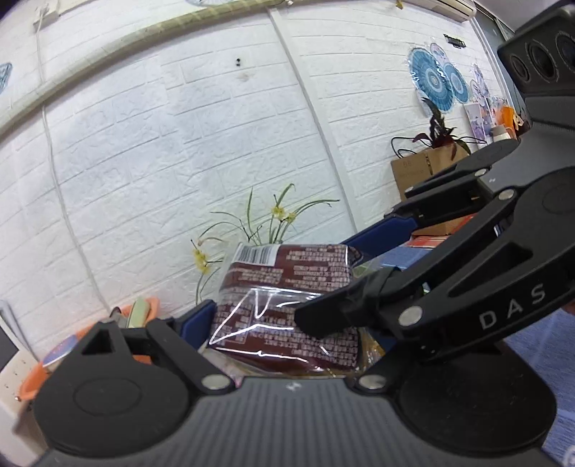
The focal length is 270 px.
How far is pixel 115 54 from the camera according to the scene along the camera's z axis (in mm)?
410

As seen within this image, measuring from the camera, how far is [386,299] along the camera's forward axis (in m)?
0.079

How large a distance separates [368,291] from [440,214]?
81mm

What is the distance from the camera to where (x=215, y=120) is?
56.6cm

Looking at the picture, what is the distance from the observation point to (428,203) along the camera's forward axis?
0.136 m

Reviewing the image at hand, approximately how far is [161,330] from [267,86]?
680 mm

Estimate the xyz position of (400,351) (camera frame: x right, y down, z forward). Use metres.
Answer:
(0.032, 0.034, 0.071)

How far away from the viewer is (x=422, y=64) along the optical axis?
34.38 inches

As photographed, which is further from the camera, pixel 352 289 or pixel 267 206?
pixel 267 206

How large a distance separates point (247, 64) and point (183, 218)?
1.410 ft

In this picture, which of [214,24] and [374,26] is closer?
[214,24]

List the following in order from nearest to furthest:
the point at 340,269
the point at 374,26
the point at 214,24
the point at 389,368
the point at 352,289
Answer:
the point at 389,368 → the point at 352,289 → the point at 340,269 → the point at 214,24 → the point at 374,26

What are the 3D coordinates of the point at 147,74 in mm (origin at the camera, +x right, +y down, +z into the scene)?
(-356, -393, 479)

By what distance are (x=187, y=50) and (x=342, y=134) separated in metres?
0.488

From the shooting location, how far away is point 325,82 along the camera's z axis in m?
0.678

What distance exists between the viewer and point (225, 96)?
1.870 ft

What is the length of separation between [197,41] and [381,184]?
0.674 meters

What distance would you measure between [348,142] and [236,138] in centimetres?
32.0

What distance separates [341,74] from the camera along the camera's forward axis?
27.63 inches

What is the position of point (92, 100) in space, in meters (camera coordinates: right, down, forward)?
(-0.476, -0.322, 0.426)

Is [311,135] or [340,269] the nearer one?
[340,269]

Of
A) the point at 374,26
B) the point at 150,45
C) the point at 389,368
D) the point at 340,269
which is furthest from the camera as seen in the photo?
the point at 374,26

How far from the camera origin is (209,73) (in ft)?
1.788
